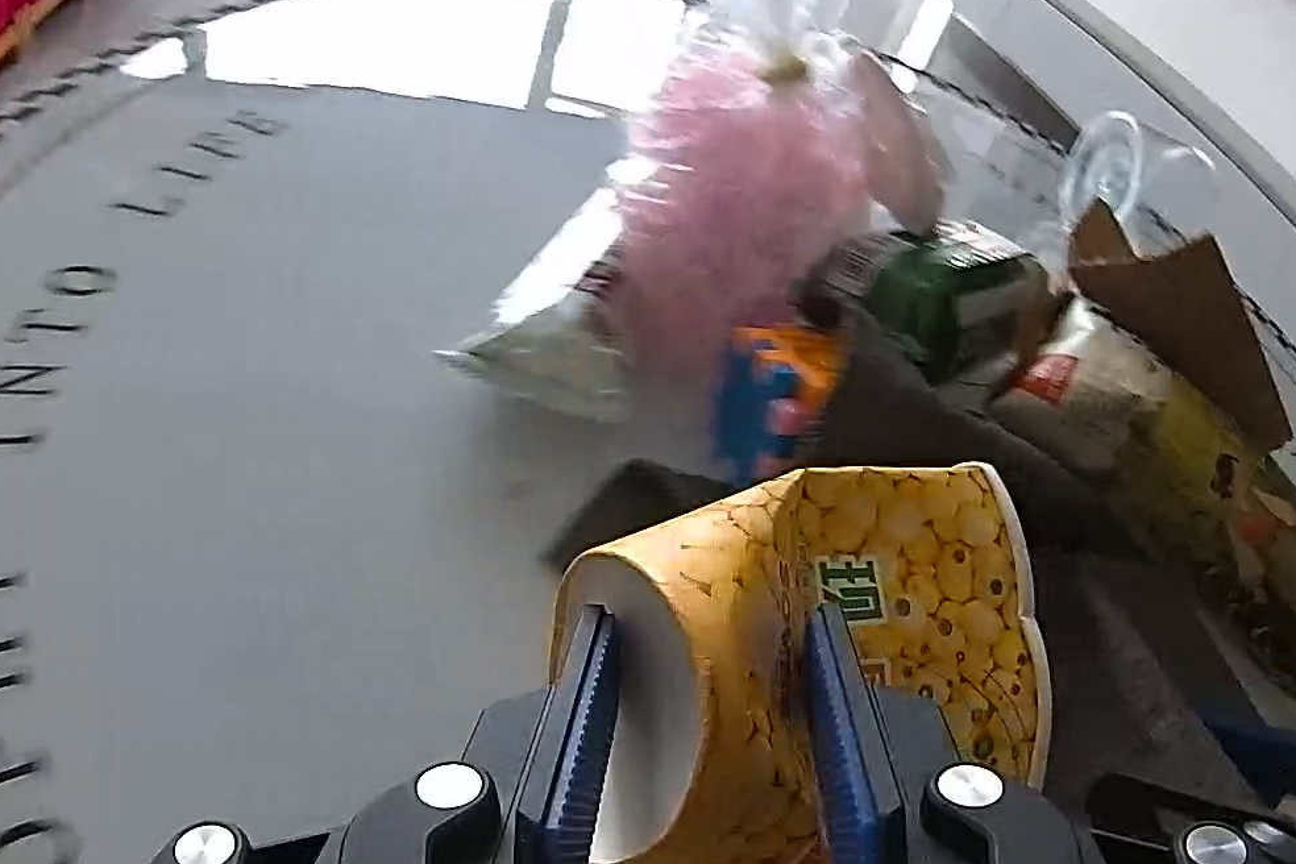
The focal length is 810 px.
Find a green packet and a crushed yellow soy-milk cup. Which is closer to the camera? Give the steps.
Green packet: at (947, 293), depth ≈ 24.1 cm
Crushed yellow soy-milk cup: at (706, 829), depth ≈ 9.9 cm
Compare the depths: 9.9 < 24.1
Closer: crushed yellow soy-milk cup
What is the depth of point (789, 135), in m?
0.222
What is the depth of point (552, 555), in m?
0.190
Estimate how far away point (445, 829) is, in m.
0.070
